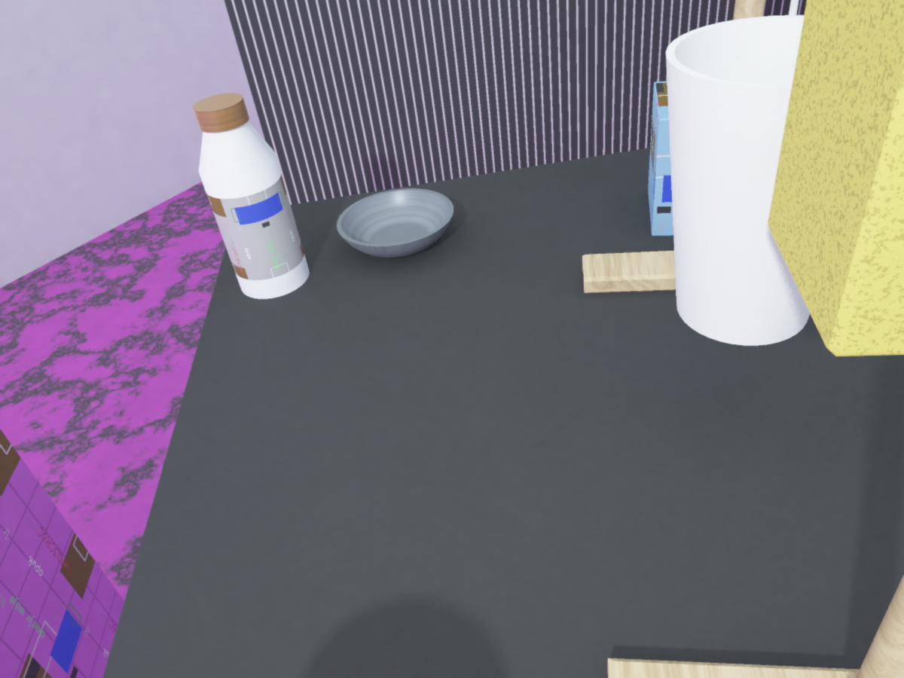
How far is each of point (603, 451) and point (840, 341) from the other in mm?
179

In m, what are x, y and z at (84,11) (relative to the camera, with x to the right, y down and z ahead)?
(-1.187, -1.058, 2.300)

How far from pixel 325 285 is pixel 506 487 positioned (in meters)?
0.218

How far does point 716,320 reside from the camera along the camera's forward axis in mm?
302

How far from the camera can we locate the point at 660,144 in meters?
0.444

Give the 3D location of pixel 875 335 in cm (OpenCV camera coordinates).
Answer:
(10.0, -0.1, 16.8)

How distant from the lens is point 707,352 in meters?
0.386

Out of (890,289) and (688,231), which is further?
(688,231)

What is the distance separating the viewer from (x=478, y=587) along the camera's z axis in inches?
11.44

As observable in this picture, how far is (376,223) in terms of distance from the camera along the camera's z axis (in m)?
0.533

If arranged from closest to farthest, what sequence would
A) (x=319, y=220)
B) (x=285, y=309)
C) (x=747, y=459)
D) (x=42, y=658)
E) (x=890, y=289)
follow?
(x=890, y=289) < (x=747, y=459) < (x=285, y=309) < (x=319, y=220) < (x=42, y=658)

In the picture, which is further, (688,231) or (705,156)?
(688,231)

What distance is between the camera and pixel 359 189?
2.842ft

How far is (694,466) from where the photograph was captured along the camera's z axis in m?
0.326

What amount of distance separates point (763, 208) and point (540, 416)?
15.3cm

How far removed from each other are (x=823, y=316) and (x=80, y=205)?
8.916 ft

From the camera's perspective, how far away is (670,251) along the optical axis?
446mm
